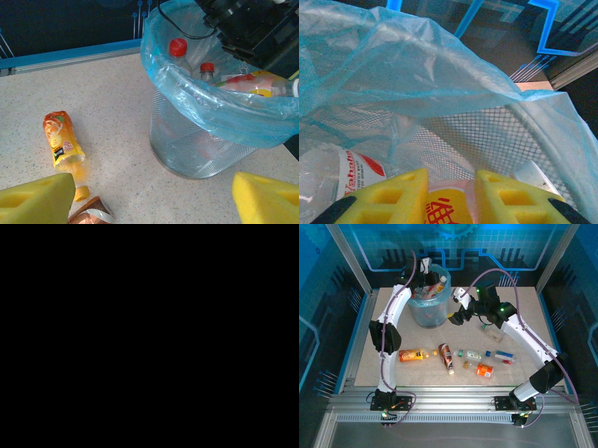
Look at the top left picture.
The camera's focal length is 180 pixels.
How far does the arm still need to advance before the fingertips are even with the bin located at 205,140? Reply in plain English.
Looking down the gripper's axis, the fingertips are behind the bin located at 205,140 by 15.1 centimetres.
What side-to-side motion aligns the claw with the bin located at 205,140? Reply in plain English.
Laterally, the bin located at 205,140 lies away from the gripper tips by 7.8 centimetres to the right.
